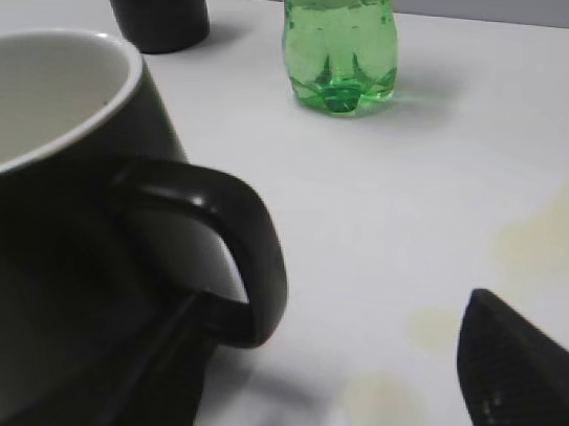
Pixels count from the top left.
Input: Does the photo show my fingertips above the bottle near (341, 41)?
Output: no
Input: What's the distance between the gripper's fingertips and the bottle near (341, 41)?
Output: about 16.8 centimetres
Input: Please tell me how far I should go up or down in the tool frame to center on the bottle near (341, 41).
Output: up 5.3 centimetres
